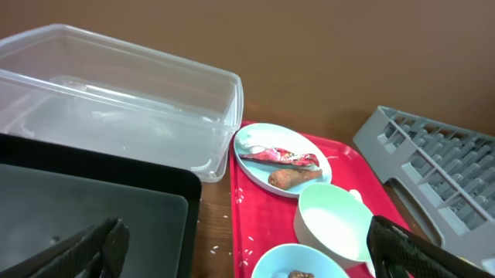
Measured at the fingertips, my distance to the plate at (291, 141) is 42.8 centimeters.
Straight-line range from the fingertips to the red tray at (264, 212): 27.1 centimeters.
